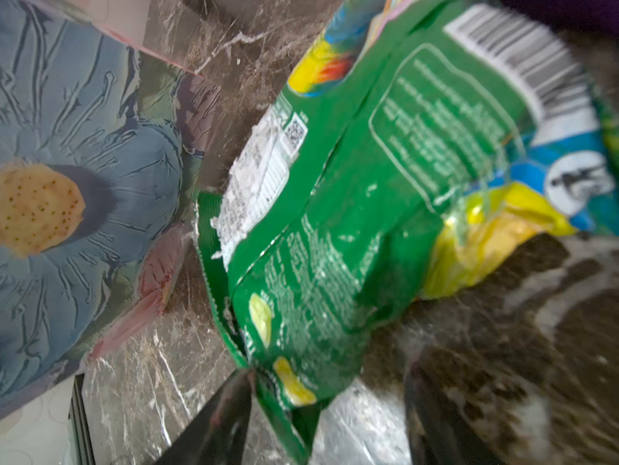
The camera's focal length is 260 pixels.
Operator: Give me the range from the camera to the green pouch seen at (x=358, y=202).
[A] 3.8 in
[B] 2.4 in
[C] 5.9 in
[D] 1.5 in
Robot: [B] 2.4 in
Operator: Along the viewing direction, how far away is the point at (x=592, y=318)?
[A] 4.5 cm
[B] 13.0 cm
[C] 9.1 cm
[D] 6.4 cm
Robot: [D] 6.4 cm
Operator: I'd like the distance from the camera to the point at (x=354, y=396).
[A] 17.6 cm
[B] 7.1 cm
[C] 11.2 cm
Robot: [C] 11.2 cm
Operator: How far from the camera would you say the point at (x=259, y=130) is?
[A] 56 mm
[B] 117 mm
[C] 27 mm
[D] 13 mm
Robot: [B] 117 mm
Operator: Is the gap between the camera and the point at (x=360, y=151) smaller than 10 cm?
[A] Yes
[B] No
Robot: [A] Yes
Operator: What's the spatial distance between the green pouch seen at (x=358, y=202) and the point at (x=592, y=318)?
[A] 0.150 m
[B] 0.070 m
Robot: [B] 0.070 m
